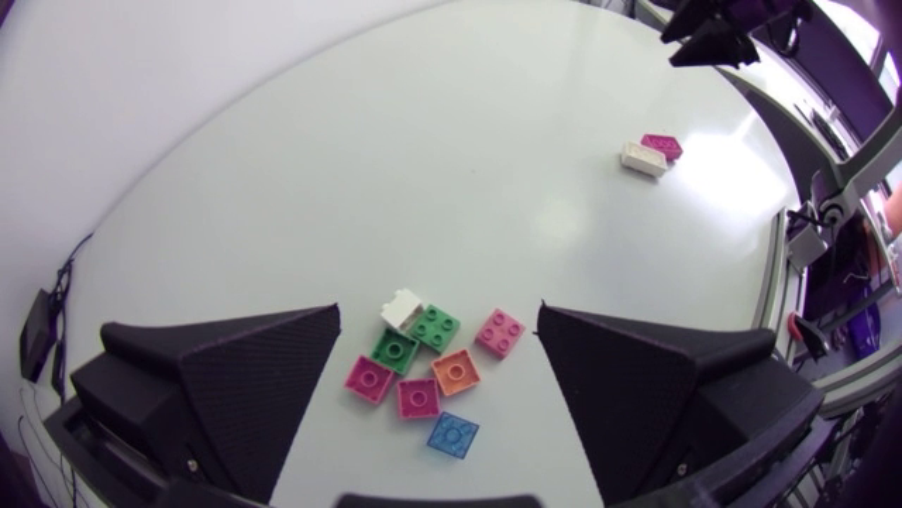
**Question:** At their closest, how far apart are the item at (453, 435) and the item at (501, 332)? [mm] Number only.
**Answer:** 59

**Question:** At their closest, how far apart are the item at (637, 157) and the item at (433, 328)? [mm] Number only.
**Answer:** 294

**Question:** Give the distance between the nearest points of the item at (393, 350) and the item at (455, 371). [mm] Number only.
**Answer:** 16

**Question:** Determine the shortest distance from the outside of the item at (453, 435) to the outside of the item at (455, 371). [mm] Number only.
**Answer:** 15

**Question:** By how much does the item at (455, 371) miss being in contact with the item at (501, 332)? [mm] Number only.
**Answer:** 12

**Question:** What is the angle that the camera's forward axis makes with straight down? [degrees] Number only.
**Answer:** 27

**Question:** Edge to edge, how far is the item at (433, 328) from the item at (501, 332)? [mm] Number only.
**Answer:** 17

